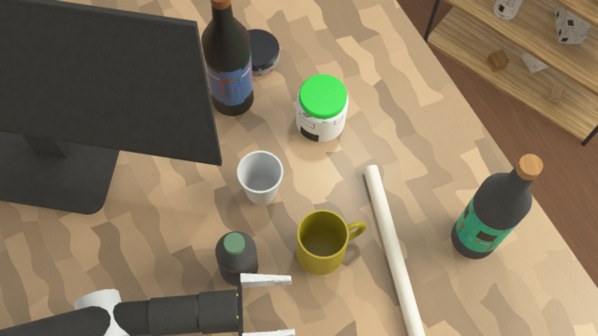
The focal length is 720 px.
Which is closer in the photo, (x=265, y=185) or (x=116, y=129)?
(x=116, y=129)

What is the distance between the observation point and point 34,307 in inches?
44.77

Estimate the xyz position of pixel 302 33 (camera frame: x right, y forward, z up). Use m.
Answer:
(0.006, 1.355, 0.254)

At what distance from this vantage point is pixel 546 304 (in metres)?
1.158

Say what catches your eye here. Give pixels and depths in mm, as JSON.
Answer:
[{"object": "cup", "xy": [260, 176], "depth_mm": 1229}, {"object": "mug", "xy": [324, 241], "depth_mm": 1188}, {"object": "bottle", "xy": [227, 61], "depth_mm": 1113}]

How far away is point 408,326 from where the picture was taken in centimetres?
112.0

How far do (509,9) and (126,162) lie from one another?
1.286 meters

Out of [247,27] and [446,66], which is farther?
[446,66]

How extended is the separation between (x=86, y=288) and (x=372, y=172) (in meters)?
0.503

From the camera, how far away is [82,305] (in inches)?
40.76

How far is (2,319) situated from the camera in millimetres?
1128

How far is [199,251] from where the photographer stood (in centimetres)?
118.0

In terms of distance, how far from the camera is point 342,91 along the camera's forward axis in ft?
3.914

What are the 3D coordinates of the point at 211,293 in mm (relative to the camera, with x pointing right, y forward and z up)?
(-126, 1046, -183)

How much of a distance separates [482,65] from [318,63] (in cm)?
113.9

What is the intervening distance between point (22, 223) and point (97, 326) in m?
0.301

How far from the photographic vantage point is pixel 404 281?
114.2 cm

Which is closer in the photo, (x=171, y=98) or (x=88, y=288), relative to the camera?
(x=171, y=98)
